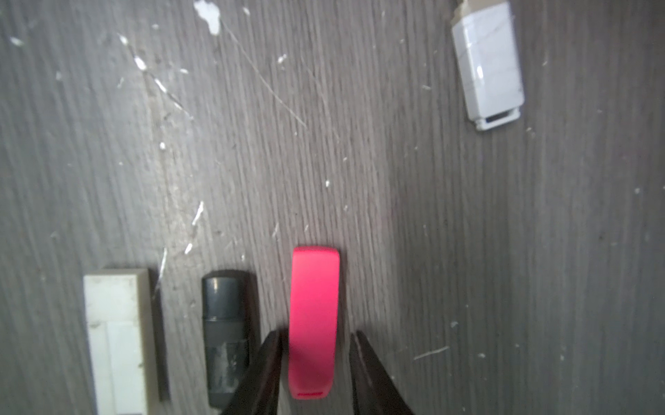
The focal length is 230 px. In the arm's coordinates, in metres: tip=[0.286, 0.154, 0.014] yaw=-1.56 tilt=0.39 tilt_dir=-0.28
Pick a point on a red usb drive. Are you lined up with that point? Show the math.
Red usb drive: at (308, 350)
Spot straight below the gripper: (321, 341)
Offset right in the picture ≈ -0.006 m
Offset up in the picture ≈ 0.004 m
Picture right, in the arm's axes = (cos(yaw), sin(yaw)) = (cos(-1.56), sin(-1.56)) = (0.011, -1.000)
Picture up, in the arm's axes = (-sin(yaw), cos(yaw)) = (1.000, 0.011)
Move = offset right × picture right + offset up × picture up = -0.006 × (0.011, -1.000) + 0.004 × (1.000, 0.011) = (0.004, 0.006) m
Goal = tip + move = (0.286, 0.154) + (0.004, 0.006) = (0.290, 0.160) m
Distance to move = √(0.004² + 0.006²) = 0.007 m
Lined up (within 0.02 m)? 0.007 < 0.02, so yes
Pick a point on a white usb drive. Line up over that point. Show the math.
White usb drive: at (483, 33)
Spot straight below the gripper: (321, 341)
Offset right in the picture ≈ 0.055 m
Offset up in the picture ≈ 0.108 m
Picture right, in the arm's axes = (cos(yaw), sin(yaw)) = (cos(-1.56), sin(-1.56)) = (0.011, -1.000)
Picture up, in the arm's axes = (-sin(yaw), cos(yaw)) = (1.000, 0.011)
Move = offset right × picture right + offset up × picture up = 0.055 × (0.011, -1.000) + 0.108 × (1.000, 0.011) = (0.109, -0.054) m
Goal = tip + move = (0.286, 0.154) + (0.109, -0.054) = (0.395, 0.100) m
Distance to move = √(0.109² + (-0.054)²) = 0.122 m
Lined up already (within 0.02 m)? 0.122 ≥ 0.02, so no
